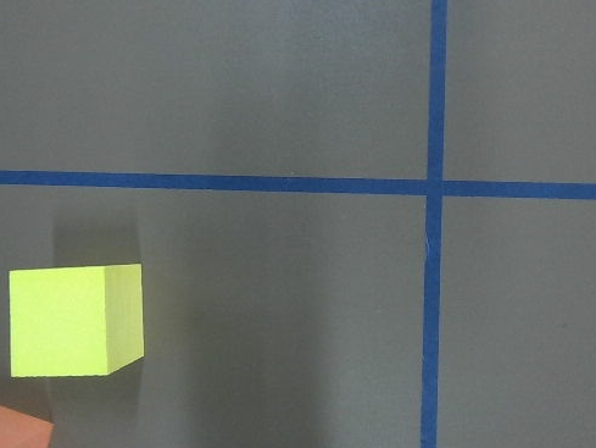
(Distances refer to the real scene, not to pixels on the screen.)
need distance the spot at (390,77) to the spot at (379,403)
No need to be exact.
0.21 metres
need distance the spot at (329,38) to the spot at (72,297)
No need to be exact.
0.23 metres
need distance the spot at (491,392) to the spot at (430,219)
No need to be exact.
0.12 metres
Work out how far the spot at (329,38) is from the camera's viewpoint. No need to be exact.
0.38 metres
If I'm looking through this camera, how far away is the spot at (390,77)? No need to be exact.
0.38 metres
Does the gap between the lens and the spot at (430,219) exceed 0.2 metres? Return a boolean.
true
